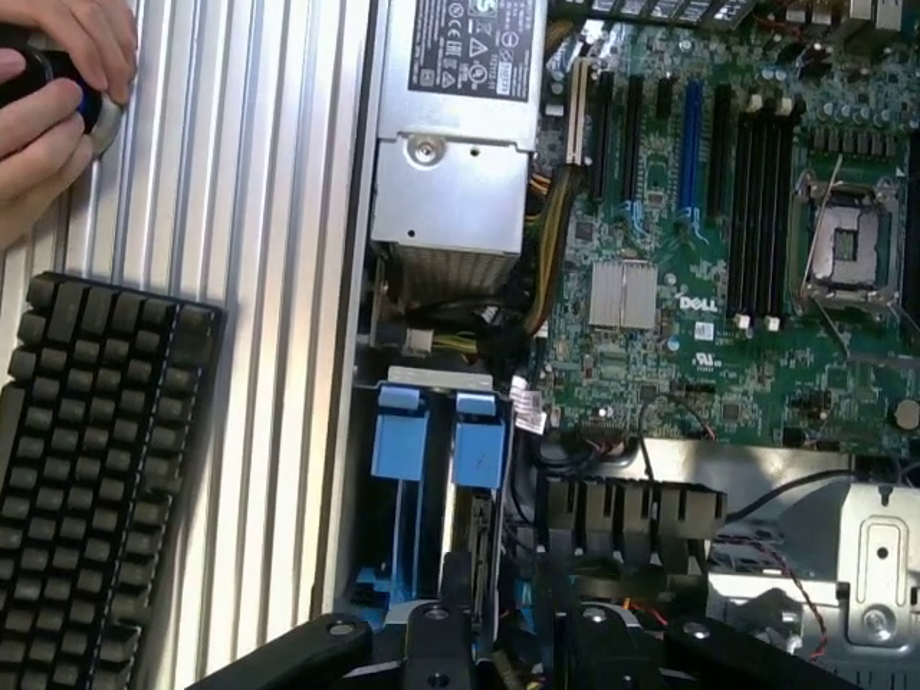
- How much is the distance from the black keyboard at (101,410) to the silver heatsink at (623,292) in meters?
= 0.341
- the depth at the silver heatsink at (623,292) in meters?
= 0.371
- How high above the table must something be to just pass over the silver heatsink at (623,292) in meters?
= 0.028
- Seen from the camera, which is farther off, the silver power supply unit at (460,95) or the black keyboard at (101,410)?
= black keyboard
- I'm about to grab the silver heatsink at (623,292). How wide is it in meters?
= 0.042
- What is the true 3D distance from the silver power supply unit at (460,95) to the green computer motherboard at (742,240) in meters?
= 0.243
